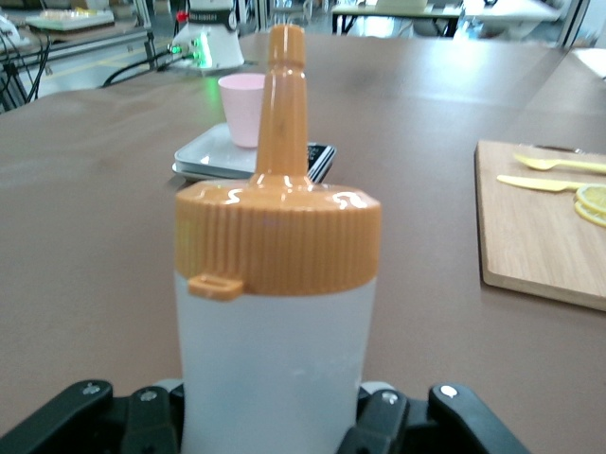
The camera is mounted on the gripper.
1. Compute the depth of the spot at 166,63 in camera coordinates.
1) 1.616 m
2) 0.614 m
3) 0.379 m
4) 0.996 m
4)
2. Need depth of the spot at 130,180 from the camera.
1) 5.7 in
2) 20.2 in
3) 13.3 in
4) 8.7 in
2)
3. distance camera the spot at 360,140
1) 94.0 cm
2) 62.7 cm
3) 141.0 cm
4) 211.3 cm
2)
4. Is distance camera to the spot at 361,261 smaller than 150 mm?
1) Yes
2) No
1)
